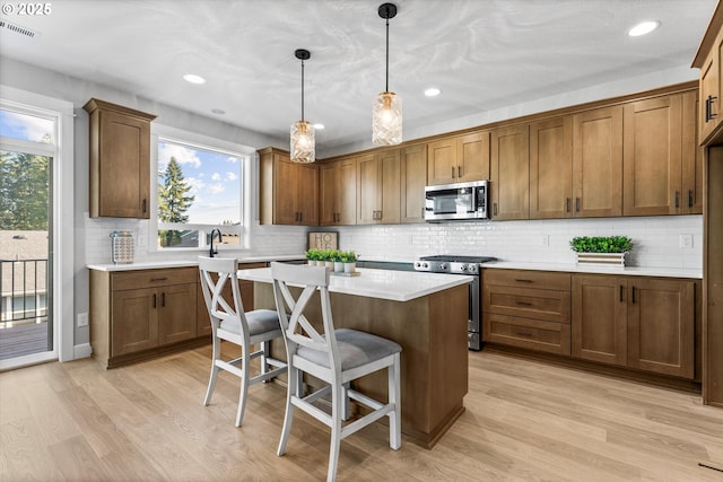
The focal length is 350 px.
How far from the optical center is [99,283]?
331cm

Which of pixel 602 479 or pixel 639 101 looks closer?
pixel 602 479

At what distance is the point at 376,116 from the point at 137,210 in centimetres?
277

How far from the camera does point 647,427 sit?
2191mm

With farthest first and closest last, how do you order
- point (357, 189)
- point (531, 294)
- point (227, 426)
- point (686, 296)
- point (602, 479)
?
1. point (357, 189)
2. point (531, 294)
3. point (686, 296)
4. point (227, 426)
5. point (602, 479)

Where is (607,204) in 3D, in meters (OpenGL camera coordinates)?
(2.30, 0.34, -3.29)

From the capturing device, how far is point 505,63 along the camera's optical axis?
3055mm

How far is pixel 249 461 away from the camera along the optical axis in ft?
6.06

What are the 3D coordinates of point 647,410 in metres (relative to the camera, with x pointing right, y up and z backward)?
(1.97, -1.16, -2.42)

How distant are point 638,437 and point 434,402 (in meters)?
1.25

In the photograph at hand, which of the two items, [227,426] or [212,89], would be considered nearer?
[227,426]

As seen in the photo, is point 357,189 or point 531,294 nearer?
point 531,294

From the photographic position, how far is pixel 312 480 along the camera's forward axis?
1701 mm

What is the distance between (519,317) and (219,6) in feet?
11.7

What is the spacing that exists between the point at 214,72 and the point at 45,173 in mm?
1885

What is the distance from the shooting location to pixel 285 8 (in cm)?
232

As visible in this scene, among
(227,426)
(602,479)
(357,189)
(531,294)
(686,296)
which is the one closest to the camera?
(602,479)

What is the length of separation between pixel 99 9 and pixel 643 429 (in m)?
4.43

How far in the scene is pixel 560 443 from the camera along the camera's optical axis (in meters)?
2.02

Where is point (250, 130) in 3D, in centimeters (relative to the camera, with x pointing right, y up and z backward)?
(-158, 157, -498)

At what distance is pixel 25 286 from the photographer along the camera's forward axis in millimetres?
3488

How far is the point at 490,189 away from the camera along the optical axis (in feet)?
13.1

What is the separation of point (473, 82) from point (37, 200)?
4314 mm
